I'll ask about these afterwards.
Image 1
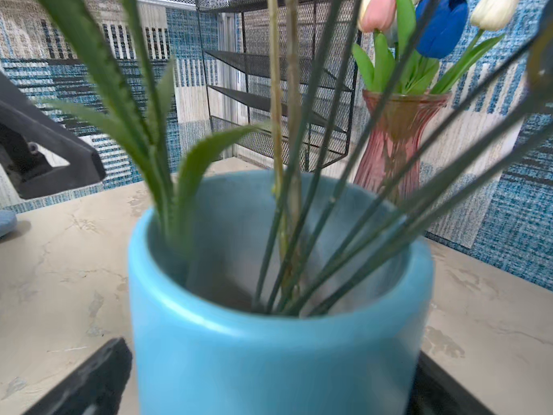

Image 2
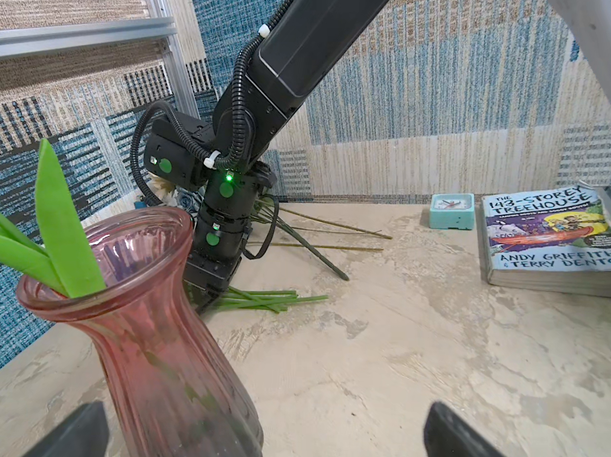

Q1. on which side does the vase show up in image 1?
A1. right

